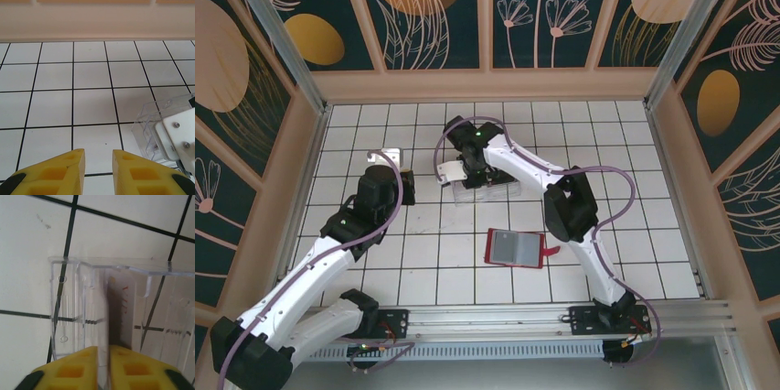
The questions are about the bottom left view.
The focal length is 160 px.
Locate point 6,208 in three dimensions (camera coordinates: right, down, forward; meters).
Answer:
(-0.069, -0.063, 0.121)

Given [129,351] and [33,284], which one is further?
[33,284]

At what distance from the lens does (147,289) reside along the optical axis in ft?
0.53

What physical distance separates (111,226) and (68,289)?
0.07 m

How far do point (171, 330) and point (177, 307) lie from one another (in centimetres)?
2.9

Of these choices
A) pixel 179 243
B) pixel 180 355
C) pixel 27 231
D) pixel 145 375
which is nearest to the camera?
pixel 145 375

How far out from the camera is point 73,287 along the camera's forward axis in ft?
0.48

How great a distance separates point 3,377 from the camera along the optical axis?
0.16 meters

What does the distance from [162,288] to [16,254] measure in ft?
0.46

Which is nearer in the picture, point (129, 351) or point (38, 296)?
point (129, 351)

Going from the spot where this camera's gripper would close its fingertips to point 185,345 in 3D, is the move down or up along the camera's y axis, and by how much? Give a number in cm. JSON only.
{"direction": "down", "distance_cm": 3.0}

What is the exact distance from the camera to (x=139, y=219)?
0.14 metres

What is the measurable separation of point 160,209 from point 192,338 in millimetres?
156

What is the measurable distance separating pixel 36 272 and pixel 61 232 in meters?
0.04

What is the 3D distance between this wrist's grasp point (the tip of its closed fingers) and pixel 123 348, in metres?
0.02

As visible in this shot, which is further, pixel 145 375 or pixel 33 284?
pixel 33 284

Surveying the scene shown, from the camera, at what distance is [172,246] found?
6.12 inches

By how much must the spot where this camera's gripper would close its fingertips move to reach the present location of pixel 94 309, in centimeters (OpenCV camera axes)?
(-0.6, -1.9, 6.4)

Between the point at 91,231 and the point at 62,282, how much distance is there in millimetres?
51

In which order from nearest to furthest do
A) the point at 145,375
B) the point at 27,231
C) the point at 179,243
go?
the point at 145,375, the point at 27,231, the point at 179,243

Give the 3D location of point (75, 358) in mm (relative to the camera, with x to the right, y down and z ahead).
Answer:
(-10, 30, 73)

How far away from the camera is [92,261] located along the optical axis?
0.14 meters

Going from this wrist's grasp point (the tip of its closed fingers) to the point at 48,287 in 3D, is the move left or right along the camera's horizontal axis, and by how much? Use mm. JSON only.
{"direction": "left", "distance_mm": 47}

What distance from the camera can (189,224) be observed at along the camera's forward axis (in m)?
0.15

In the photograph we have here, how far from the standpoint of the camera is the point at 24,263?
135mm

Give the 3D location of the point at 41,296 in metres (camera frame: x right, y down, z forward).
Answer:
(-0.051, 0.004, 0.145)

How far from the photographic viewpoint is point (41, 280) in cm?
14.1
